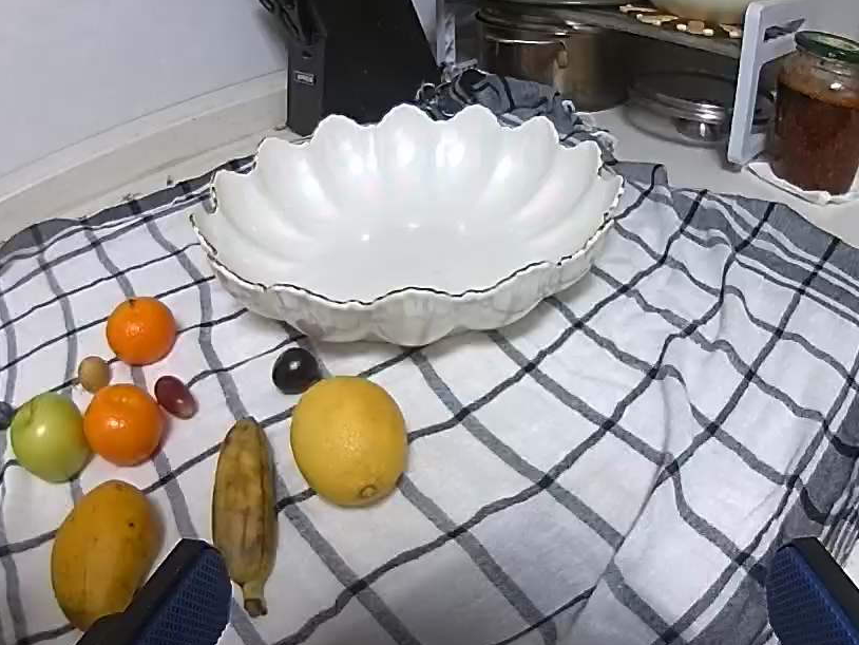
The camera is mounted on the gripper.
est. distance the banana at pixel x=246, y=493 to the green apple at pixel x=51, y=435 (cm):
12.7
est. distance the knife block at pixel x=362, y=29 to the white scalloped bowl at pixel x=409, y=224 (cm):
26.4
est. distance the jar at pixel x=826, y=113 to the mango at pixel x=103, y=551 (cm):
62.4
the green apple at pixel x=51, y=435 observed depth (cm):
29.0
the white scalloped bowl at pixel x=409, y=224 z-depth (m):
0.504
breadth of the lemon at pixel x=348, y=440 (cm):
5.5
